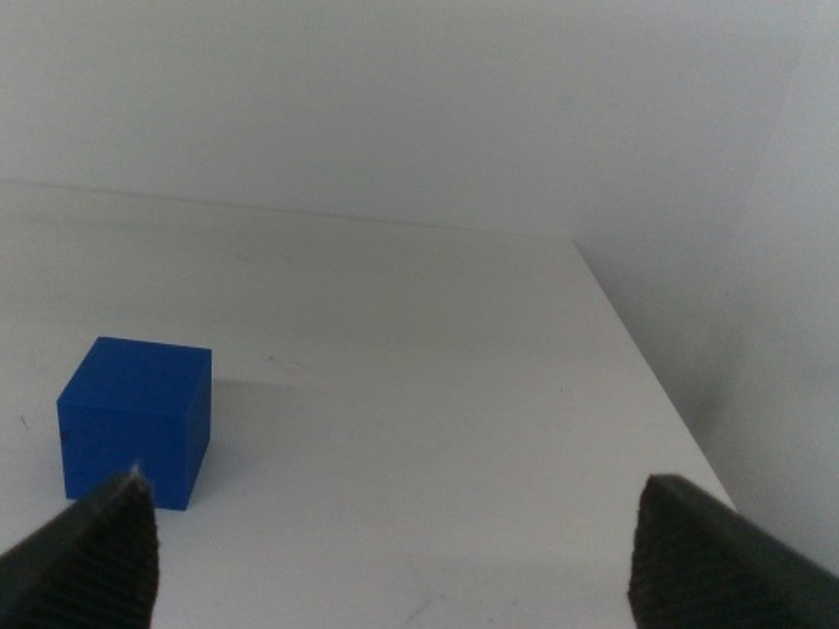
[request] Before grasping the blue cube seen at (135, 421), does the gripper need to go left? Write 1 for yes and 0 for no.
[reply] 1
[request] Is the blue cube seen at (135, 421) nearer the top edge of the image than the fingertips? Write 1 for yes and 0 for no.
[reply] 1
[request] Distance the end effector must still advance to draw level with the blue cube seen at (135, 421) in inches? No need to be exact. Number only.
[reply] 7
